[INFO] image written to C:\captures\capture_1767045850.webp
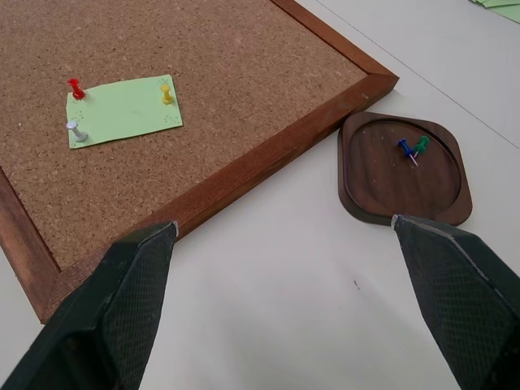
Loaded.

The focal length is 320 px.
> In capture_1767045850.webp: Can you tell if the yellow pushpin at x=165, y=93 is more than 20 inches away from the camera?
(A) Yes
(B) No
(B) No
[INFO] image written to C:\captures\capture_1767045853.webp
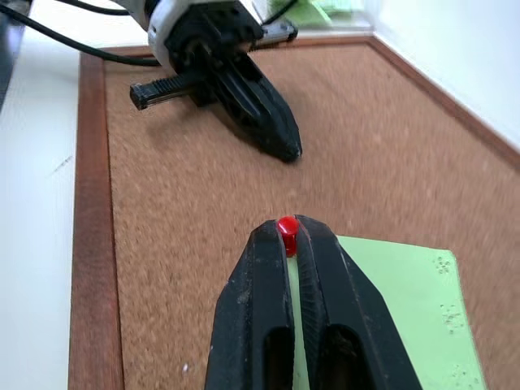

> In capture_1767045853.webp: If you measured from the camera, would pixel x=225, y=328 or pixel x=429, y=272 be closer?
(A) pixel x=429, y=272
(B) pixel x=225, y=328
(B) pixel x=225, y=328
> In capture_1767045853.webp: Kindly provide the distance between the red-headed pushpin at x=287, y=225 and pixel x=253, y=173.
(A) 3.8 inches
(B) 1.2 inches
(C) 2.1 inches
(A) 3.8 inches
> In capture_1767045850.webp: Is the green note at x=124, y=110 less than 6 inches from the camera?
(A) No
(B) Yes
(A) No
